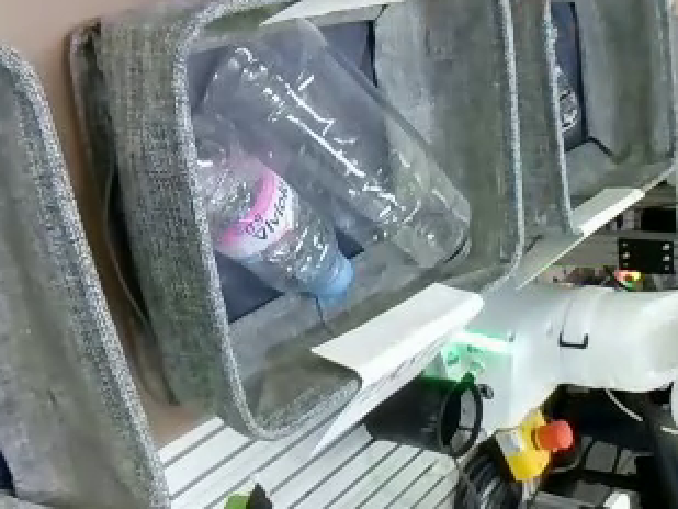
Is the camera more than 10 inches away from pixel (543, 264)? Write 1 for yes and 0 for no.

1

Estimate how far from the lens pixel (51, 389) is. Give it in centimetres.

35 centimetres.

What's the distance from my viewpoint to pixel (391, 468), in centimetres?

79 centimetres.

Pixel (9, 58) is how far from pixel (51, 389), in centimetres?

15 centimetres.

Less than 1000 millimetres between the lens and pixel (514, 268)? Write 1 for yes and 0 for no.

1

